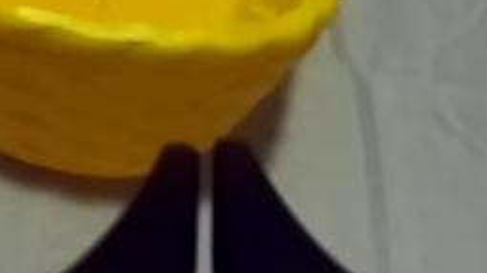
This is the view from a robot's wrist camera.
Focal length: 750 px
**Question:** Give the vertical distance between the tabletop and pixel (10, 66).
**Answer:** Around 3.2 inches

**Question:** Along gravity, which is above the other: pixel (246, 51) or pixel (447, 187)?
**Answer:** Pixel (246, 51)

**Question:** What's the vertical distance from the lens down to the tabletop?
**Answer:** Around 10.2 inches

